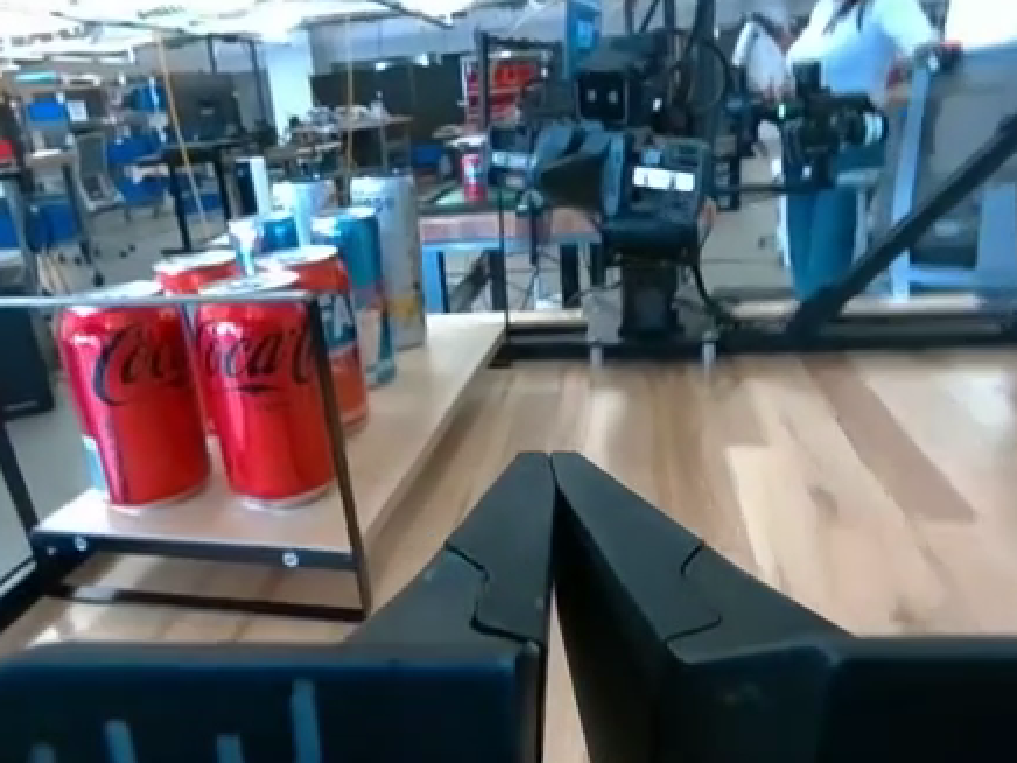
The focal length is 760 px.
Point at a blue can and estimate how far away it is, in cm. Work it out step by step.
Pixel: (346, 229)
Endpoints: (340, 210), (383, 382)
Apparent span = √((383 − 340)² + (382 − 210)²) = 177 px
True span ≈ 13.9 cm
Distance = focal length × true span / apparent span = 760 × 13.9 / 177 = 59.7 cm
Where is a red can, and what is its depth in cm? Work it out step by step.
Pixel: (122, 341)
Endpoints: (110, 287), (156, 502)
Apparent span = √((156 − 110)² + (502 − 287)²) = 220 px
True span ≈ 12.4 cm
Distance = focal length × true span / apparent span = 760 × 12.4 / 220 = 42.8 cm
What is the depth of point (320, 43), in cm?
414.7
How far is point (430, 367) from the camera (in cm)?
64.9
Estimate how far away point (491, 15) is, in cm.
402.4
